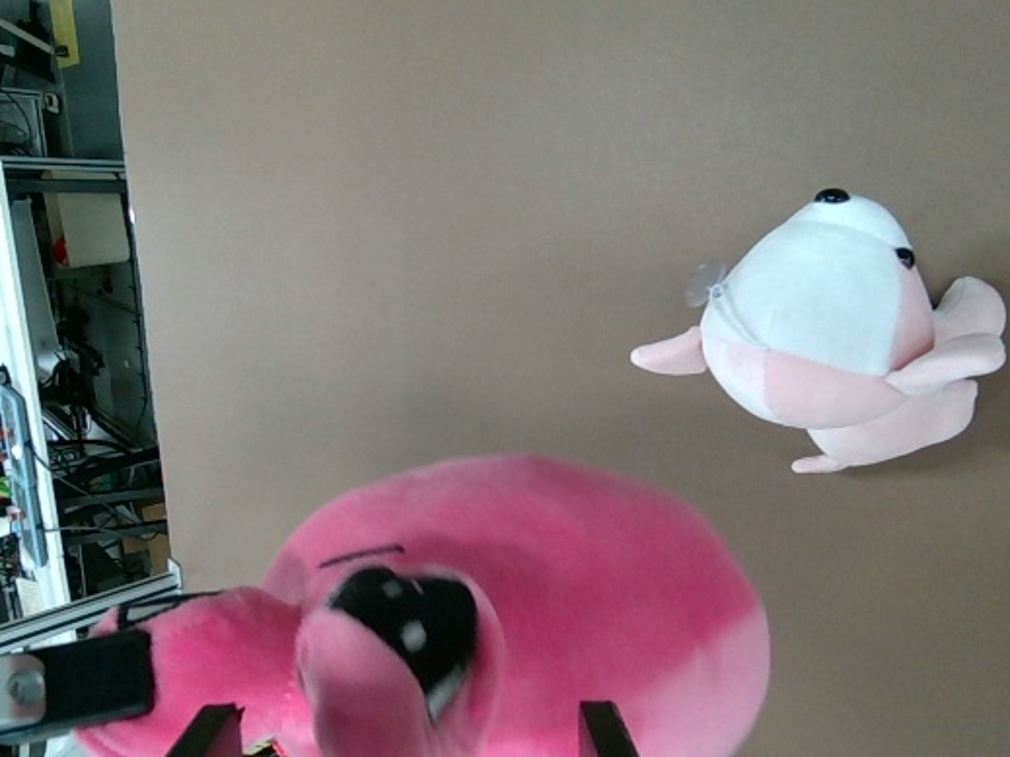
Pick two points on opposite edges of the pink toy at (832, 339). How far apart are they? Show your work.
Real size ≈ 10.1 cm
Edge pixels: (778, 421), (903, 233)
Apparent size = √((903 − 778)² + (421 − 233)²) = 226 px
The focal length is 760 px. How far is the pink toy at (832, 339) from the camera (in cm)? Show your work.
Distance = focal length × real size ÷ apparent size = 760 × 10.1 ÷ 226 = 34.0 cm
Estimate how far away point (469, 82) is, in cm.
67.0
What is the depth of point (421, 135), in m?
0.731
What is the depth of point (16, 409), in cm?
234.6
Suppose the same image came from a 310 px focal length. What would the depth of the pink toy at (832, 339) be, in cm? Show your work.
Distance = focal length × real size ÷ apparent size = 310 × 10.1 ÷ 226 = 13.9 cm
